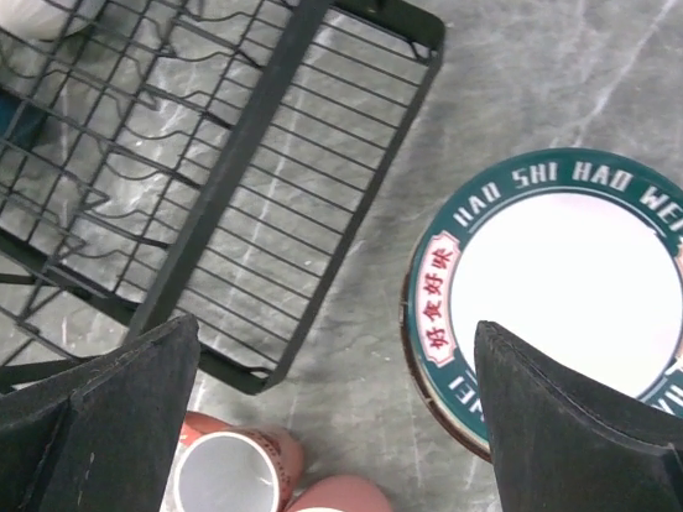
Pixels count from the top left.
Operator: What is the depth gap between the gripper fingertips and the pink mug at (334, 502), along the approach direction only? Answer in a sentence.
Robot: The gripper's remaining advance to be level with the pink mug at (334, 502) is 13 mm.
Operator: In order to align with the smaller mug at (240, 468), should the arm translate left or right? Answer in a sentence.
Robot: With the gripper as reference, the smaller mug at (240, 468) sits to the left.
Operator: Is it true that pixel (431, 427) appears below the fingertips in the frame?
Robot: Yes.
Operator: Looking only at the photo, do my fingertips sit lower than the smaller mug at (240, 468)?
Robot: No.
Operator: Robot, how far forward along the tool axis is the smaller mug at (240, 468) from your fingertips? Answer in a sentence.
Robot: The axial distance from the jaws to the smaller mug at (240, 468) is 47 mm.
